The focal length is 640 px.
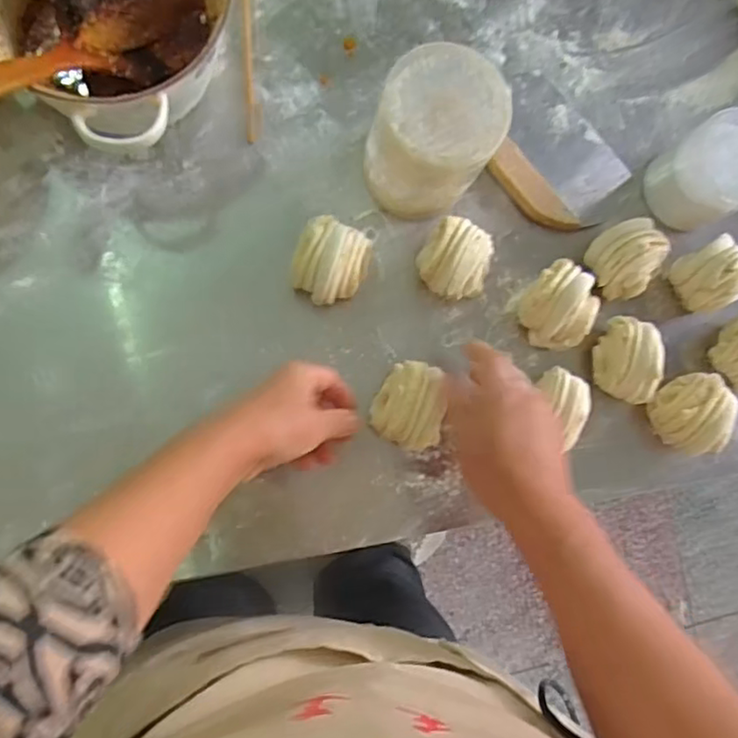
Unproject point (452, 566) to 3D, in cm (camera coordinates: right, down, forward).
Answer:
(17.2, 40.7, 132.8)

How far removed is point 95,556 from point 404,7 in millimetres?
546

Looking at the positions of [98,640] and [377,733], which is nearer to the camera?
[377,733]

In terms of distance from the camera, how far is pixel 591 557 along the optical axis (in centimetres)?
38.7

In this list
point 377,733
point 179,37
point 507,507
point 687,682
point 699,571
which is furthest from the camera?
point 699,571

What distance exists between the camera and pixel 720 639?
1399mm

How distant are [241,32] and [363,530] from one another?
459mm

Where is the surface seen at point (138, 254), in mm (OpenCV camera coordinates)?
(-197, -98, 552)

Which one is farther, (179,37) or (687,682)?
(179,37)

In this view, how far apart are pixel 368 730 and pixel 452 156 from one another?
38.8cm

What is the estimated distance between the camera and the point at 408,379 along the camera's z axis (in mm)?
523

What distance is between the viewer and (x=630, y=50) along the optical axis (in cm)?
63.7

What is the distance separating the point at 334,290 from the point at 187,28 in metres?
0.262

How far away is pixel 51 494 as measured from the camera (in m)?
0.525

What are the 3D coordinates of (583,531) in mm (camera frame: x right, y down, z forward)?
(134, 102, 402)

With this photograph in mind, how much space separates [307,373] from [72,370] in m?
0.203

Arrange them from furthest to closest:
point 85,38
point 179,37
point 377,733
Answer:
point 179,37 > point 85,38 > point 377,733

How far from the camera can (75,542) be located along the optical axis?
0.326 m

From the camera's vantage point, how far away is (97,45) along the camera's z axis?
505 mm

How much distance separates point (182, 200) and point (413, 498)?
0.329 metres

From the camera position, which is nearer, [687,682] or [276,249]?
[687,682]

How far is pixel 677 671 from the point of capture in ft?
1.136

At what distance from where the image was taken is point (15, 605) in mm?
294
